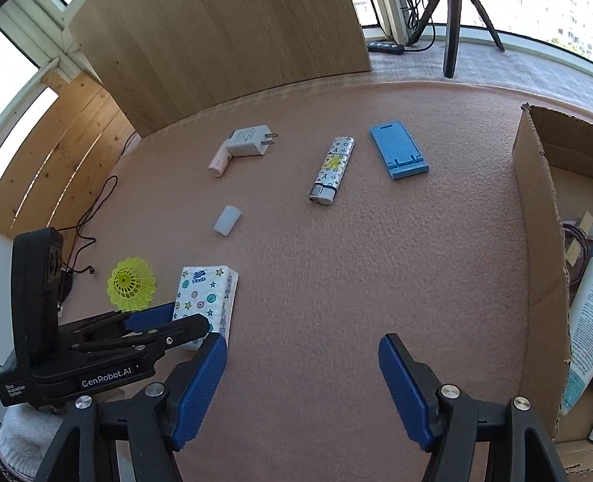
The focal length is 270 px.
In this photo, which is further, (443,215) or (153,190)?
(153,190)

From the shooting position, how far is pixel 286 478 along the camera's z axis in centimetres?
13.9

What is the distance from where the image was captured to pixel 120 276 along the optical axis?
0.867ft

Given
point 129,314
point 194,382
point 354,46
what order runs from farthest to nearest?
point 354,46 > point 129,314 > point 194,382

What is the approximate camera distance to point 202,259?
268 mm

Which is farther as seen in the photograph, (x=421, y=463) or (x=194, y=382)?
(x=421, y=463)

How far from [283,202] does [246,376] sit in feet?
0.535

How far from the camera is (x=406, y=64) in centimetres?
30.9

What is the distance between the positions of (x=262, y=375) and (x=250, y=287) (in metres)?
0.077

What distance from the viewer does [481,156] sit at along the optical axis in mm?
199

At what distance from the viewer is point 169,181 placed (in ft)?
1.235

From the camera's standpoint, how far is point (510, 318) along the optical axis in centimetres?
13.6

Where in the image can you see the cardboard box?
(537, 249)

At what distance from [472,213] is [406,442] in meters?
0.179

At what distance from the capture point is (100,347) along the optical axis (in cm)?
12.8

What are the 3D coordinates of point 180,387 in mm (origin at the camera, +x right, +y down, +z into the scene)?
(-38, 46, 71)

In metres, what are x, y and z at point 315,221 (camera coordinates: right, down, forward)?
(0.017, -0.018, 0.234)

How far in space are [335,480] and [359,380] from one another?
7.9 centimetres

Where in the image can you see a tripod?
[451,20]
